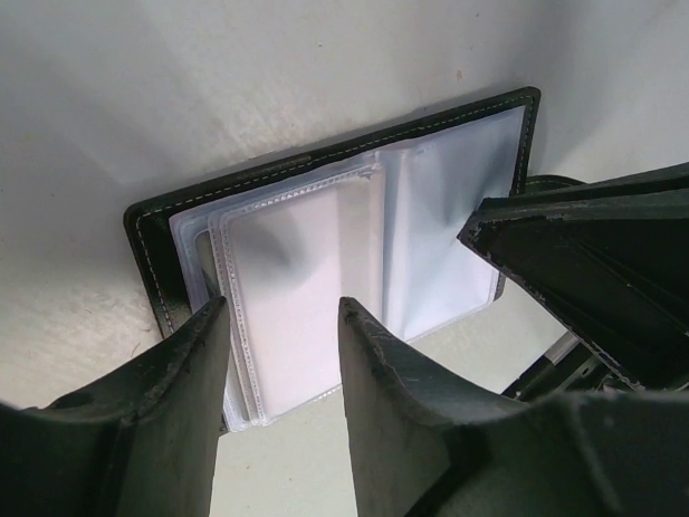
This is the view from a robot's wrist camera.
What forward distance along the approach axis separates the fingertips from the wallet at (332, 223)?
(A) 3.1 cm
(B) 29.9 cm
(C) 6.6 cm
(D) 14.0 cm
A
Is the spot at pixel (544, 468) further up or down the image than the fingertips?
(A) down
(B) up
A
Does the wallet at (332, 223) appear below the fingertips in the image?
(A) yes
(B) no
B
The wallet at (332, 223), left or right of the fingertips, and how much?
Right 1.7 cm
